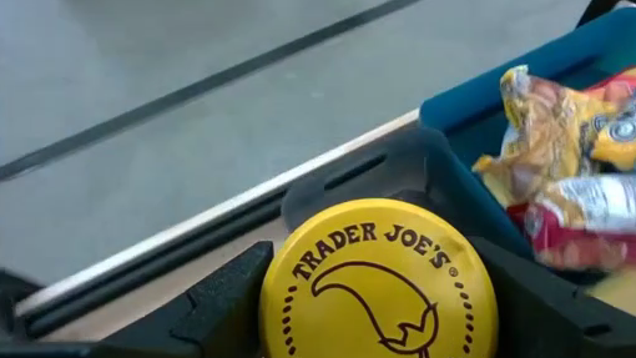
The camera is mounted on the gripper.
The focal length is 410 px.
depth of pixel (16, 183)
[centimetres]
154.2 cm
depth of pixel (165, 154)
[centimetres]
152.7 cm
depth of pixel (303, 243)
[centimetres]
8.2 cm
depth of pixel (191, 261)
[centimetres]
36.4 cm
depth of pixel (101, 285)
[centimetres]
34.8 cm
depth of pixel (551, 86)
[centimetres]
33.7 cm
